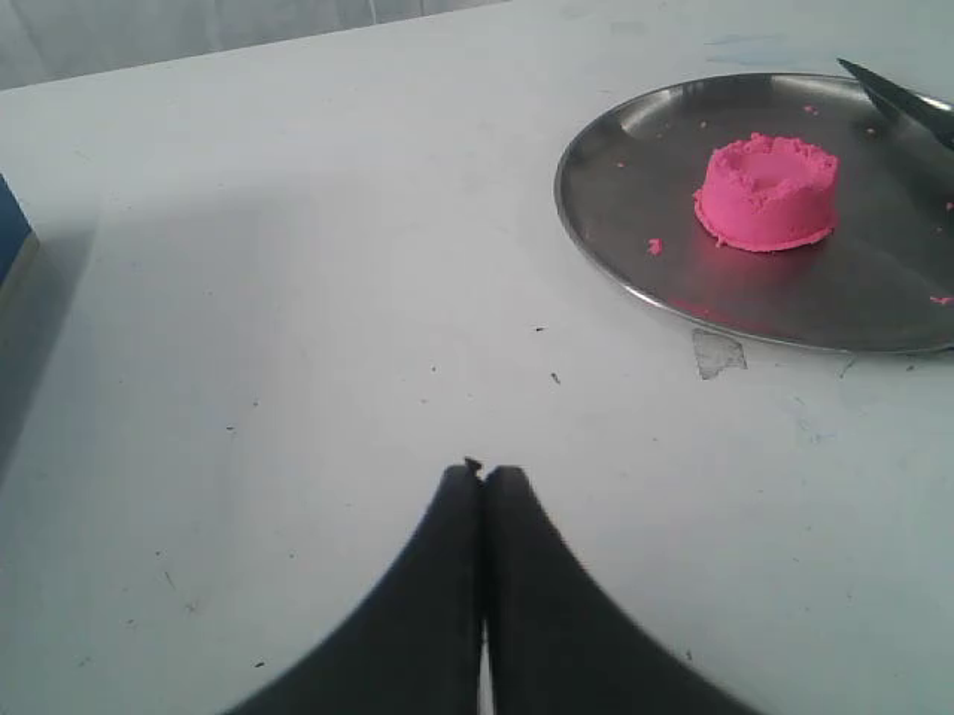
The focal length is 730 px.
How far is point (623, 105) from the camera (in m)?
0.48
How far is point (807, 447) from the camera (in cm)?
28.3
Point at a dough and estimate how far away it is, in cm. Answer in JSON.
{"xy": [763, 192], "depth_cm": 36.0}
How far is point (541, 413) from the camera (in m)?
0.31
